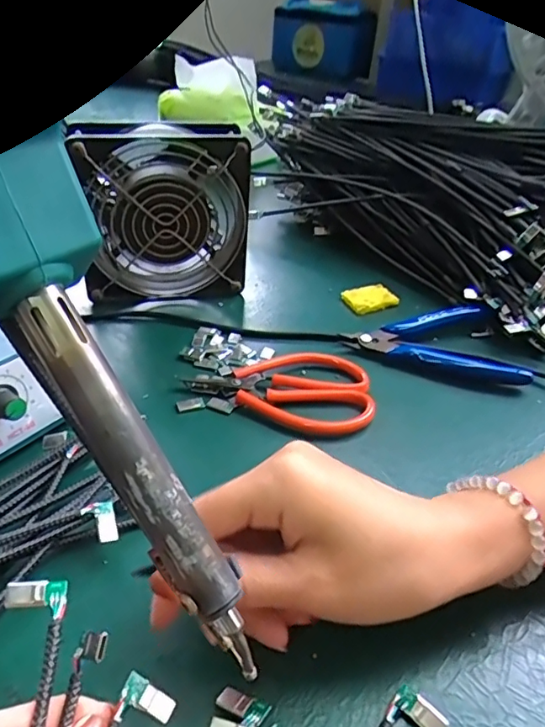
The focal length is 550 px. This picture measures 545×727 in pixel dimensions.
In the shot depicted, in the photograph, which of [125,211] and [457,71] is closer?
[125,211]

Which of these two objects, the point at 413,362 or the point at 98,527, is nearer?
the point at 98,527

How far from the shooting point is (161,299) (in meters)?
0.422

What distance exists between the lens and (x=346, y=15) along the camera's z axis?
1158 millimetres

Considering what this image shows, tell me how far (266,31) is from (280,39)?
52 mm

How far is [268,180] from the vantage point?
1.720ft

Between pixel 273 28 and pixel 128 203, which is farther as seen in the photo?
pixel 273 28

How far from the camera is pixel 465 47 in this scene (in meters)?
1.005

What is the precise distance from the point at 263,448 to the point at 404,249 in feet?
0.804

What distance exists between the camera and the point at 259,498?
19.2 centimetres

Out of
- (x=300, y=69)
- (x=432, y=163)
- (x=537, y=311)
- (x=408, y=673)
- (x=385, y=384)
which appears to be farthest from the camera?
(x=300, y=69)

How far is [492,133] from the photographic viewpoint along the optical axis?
1.403 feet

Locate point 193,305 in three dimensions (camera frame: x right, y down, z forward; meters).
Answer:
(-0.061, -0.044, 0.420)

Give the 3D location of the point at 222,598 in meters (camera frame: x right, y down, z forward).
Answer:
(-0.012, 0.054, 0.125)

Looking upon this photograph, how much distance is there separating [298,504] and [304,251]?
0.367m

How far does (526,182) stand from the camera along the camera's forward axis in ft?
1.374

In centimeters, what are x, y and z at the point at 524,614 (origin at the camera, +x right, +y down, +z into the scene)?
(10.8, 10.8, 23.5)

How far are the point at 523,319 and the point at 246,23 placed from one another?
1206 mm

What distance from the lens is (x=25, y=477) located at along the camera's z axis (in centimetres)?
26.2

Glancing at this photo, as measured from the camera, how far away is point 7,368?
0.881 feet

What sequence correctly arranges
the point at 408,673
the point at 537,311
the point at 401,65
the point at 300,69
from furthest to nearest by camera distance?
the point at 300,69 → the point at 401,65 → the point at 537,311 → the point at 408,673

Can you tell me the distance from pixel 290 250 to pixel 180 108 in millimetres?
296

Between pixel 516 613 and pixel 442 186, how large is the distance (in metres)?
0.334
